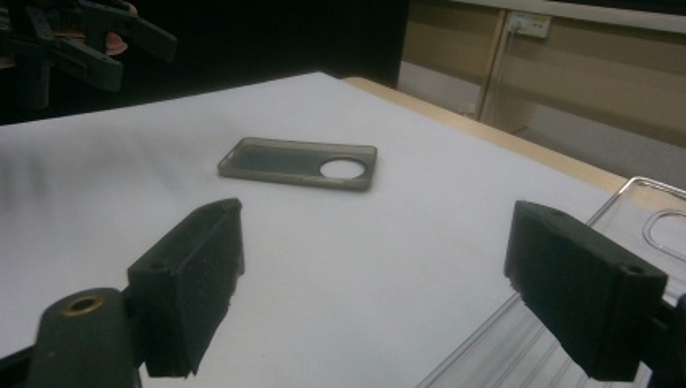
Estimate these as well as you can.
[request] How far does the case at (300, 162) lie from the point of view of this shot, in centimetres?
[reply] Somewhere near 39.7 centimetres.
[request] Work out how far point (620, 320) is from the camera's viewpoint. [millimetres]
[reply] 65 millimetres.
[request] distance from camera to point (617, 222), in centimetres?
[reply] 32.0 centimetres, roughly.
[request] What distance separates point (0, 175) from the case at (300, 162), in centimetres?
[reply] It's about 30.6 centimetres.
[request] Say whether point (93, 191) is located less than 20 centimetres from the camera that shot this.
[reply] No.
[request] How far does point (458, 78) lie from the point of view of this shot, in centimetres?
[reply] The camera is 183.2 centimetres from point (458, 78).
